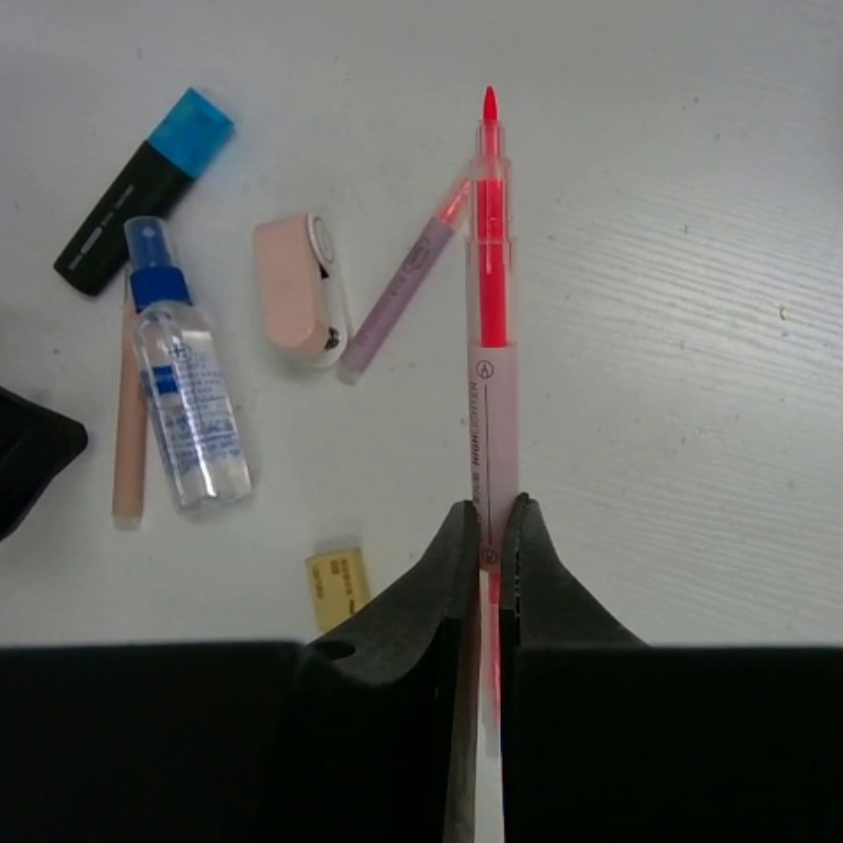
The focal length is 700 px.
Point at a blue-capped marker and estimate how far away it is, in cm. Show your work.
Pixel: (195, 130)
Edges: (68, 282), (215, 107)
Size in pixels = √((215 - 68)² + (282 - 107)²) = 229 px
True size ≈ 10.4 cm
Distance from the camera = focal length · true size / size in pixels = 700 · 10.4 / 229 = 31.8 cm
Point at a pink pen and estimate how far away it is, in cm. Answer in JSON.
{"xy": [448, 215], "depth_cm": 30.7}
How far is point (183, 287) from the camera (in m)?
0.304
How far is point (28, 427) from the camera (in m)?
0.282
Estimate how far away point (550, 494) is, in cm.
30.4
